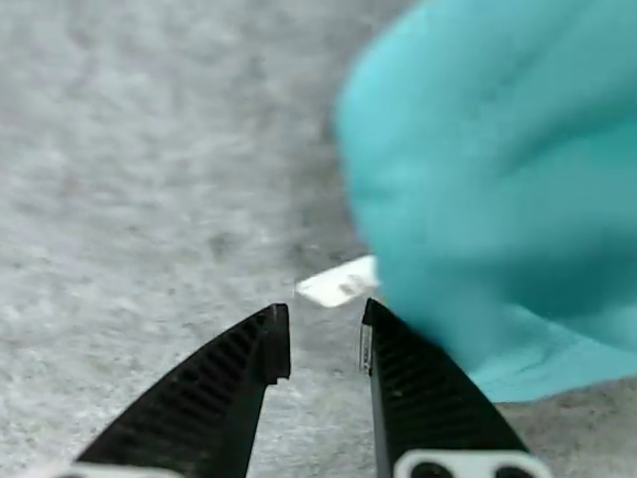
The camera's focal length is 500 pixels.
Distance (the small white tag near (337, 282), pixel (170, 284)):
0.045 m
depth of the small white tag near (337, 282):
0.134 m
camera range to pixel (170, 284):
0.133 m
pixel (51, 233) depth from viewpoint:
0.123 m
